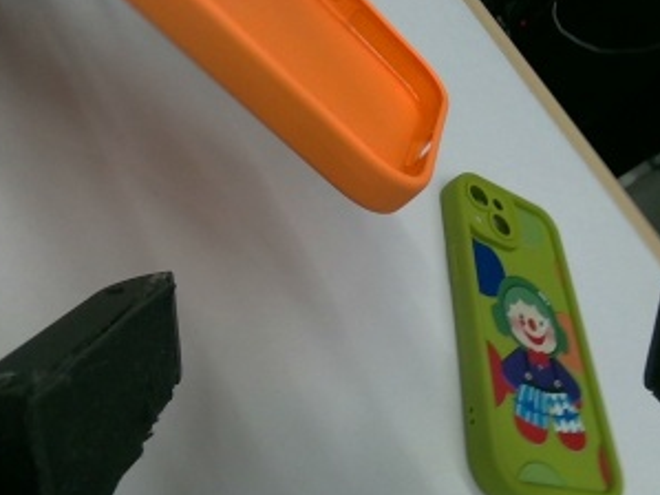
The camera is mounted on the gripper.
**what is distance of the spot at (210, 82) to the camera**
19.8 cm

**Q: distance between the spot at (435, 255) and the spot at (442, 332)?**
3.8 cm

**What is the distance between the camera and the spot at (442, 332)?**
19.4 cm

**How far back from the lens is the spot at (232, 332)?**
15.1 cm

**When you look at this photo, can you tell me which of the two, the spot at (435, 255) or the spot at (544, 202), is positioned farther away from the camera that took it?**
the spot at (544, 202)

**What distance separates the spot at (153, 118) from the camera?**
17.6 cm

**What is the true 3D distance from the spot at (232, 332) to the spot at (153, 118)?**
8.3 cm

**Find the distance between the spot at (446, 186) and the camera.**
23.8 cm

